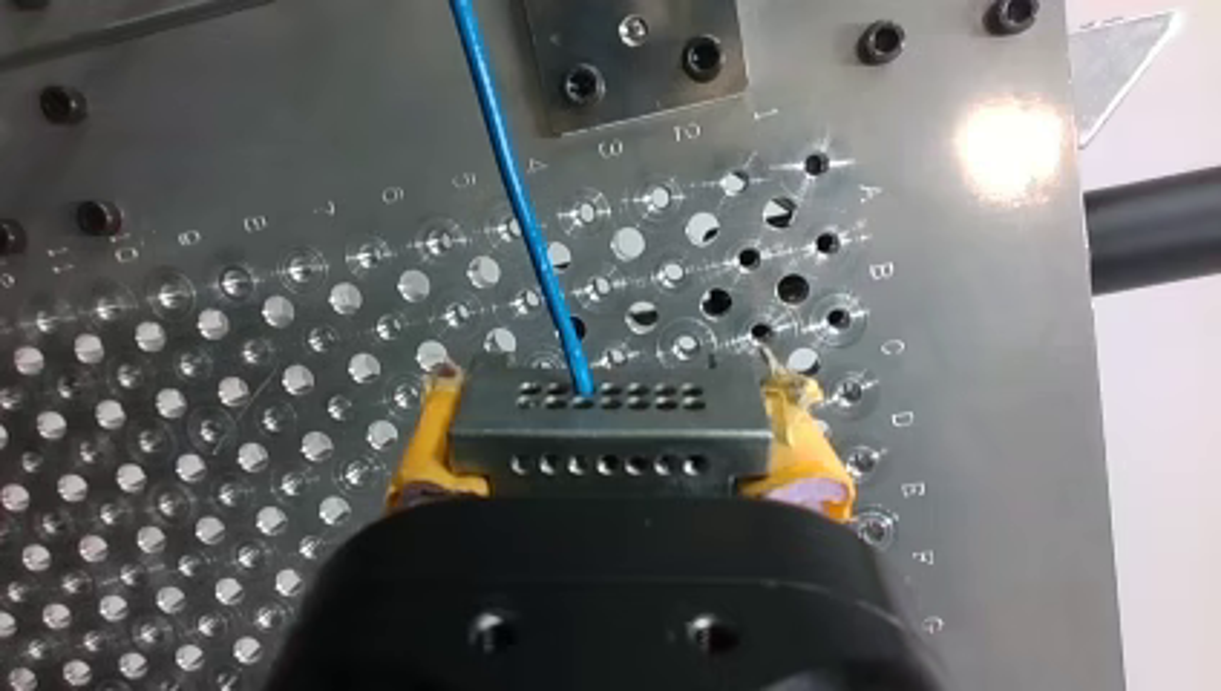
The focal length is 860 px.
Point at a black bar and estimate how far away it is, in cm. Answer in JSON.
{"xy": [1153, 234], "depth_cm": 25.1}
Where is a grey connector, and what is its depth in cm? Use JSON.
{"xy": [606, 413], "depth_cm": 11.6}
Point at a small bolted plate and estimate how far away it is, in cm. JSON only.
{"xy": [634, 44], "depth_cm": 21.8}
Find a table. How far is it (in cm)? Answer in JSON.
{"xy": [217, 433], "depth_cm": 25.8}
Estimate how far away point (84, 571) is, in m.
0.27
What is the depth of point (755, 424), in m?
0.11
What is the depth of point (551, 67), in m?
0.22
